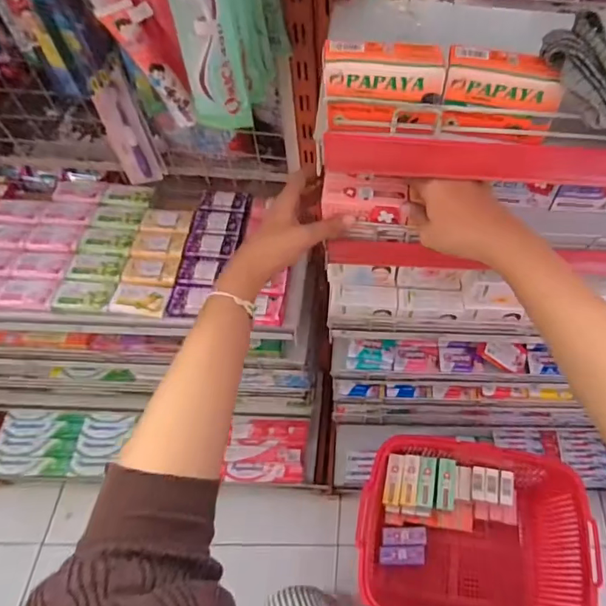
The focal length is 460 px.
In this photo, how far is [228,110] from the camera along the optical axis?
494 millimetres

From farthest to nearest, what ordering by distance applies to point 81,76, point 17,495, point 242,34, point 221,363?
1. point 17,495
2. point 81,76
3. point 242,34
4. point 221,363

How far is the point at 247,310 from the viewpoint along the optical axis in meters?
0.433

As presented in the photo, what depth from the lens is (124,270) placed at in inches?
31.13

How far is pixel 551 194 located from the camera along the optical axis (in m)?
0.490

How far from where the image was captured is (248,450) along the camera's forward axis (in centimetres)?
132.5

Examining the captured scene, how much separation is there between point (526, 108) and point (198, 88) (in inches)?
12.59

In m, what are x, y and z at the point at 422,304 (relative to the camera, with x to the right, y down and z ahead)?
(0.171, 0.001, 0.617)

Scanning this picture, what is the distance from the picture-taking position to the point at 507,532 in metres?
0.961

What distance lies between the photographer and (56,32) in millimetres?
471

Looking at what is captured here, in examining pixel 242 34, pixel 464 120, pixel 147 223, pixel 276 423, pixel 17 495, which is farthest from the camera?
pixel 17 495

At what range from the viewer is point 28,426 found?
4.737ft

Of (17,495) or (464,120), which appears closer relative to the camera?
(464,120)

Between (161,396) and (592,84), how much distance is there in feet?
1.305

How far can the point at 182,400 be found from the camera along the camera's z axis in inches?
15.49

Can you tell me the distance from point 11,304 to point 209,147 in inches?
15.07

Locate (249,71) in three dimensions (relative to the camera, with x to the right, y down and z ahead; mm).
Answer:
(-52, -250, 496)

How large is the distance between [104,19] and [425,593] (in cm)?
109.1

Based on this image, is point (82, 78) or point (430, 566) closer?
point (82, 78)

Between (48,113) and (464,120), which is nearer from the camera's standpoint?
(464,120)

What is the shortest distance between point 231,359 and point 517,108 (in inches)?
12.60

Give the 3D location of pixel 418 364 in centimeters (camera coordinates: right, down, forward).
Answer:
(22.0, 11.1, 82.3)

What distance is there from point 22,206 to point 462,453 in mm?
913
